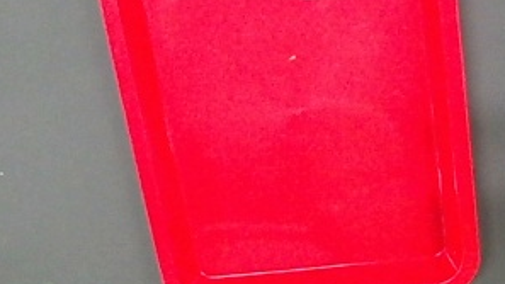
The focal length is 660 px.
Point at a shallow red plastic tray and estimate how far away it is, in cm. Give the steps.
Pixel: (284, 33)
Endpoints: (128, 126), (463, 78)
Size in pixels = sqrt((463 - 128)^2 + (126 - 78)^2) = 338 px
Real size ≈ 26.6 cm
Distance from the camera = focal length * real size / size in pixels = 660 * 26.6 / 338 = 51.9 cm
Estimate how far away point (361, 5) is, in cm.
51.2
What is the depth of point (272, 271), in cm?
57.7
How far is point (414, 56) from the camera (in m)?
0.519
